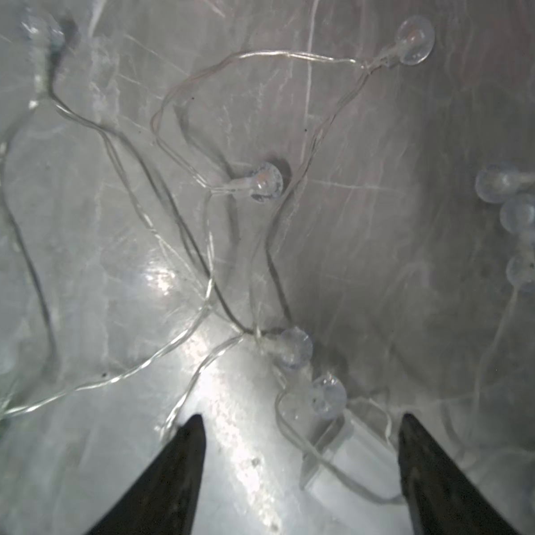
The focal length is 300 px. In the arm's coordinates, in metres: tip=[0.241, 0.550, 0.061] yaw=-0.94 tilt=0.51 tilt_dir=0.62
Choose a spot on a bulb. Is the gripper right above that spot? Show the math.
Bulb: at (325, 394)
Going straight down, the gripper lands at: (294, 382)
Offset right in the picture ≈ 0.014 m
Offset up in the picture ≈ -0.006 m
Picture right, in the arm's axes = (cos(yaw), sin(yaw)) = (cos(-0.94), sin(-0.94)) = (0.590, -0.808)
Picture up, in the arm's axes = (-sin(yaw), cos(yaw)) = (0.808, 0.590)
Move = offset right × picture right + offset up × picture up = 0.014 × (0.590, -0.808) + (-0.006) × (0.808, 0.590) = (0.003, -0.015) m
New position = tip + move = (0.241, 0.550) + (0.003, -0.015) = (0.244, 0.535) m
Length of the move = √(0.003² + (-0.015)²) = 0.015 m
Lined up (within 0.02 m)? 0.015 < 0.02, so yes
